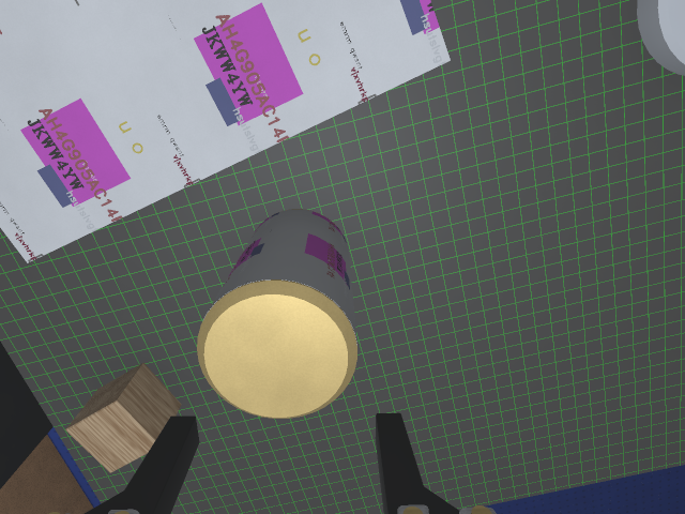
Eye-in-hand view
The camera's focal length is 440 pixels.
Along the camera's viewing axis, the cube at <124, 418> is 11.1 inches out.
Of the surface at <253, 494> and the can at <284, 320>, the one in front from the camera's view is the can at <284, 320>.
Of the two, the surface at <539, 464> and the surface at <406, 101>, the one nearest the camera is the surface at <406, 101>.
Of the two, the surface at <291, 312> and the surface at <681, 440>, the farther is the surface at <681, 440>.
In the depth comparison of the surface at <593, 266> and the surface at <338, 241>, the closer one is the surface at <338, 241>.
